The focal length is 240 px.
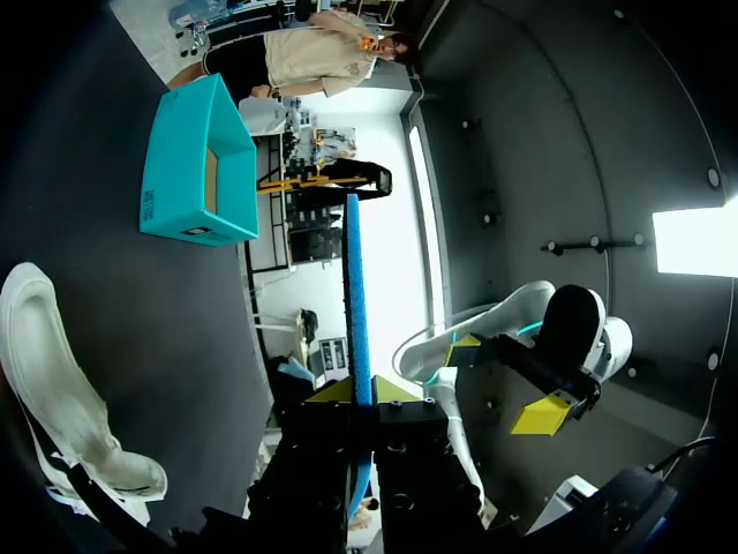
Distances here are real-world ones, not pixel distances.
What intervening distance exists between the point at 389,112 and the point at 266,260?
2.99 metres

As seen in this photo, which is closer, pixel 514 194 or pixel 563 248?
pixel 563 248

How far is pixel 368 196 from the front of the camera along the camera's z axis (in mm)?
2392

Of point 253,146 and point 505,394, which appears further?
point 505,394

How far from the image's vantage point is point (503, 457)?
107.84 inches

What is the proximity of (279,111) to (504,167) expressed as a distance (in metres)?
2.77

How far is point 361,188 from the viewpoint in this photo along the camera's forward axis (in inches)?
97.95

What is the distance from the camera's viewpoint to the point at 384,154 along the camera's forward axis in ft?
10.74

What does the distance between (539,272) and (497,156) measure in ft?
5.09

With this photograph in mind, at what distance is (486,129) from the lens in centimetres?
253.0

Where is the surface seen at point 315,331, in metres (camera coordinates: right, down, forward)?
(-0.649, 0.613, 2.983)

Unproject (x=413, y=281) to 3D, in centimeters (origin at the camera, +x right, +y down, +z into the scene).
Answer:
(66.3, -2.8, 344.8)

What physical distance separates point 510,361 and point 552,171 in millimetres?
2591

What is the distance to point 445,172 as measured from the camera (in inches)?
120.03

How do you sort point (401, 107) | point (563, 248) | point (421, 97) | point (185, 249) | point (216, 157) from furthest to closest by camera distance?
point (401, 107)
point (421, 97)
point (563, 248)
point (216, 157)
point (185, 249)

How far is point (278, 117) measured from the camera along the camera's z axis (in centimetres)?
217.1

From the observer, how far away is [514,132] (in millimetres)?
2065

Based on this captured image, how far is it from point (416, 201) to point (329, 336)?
2296 mm

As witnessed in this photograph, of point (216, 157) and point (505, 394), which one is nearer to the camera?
point (216, 157)

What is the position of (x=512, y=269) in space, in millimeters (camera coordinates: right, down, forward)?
(1838, -171, 2690)

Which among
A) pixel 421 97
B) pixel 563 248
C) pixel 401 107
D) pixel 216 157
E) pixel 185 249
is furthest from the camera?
pixel 401 107

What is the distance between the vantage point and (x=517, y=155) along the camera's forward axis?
2.16 meters

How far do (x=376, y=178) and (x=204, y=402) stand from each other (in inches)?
95.09
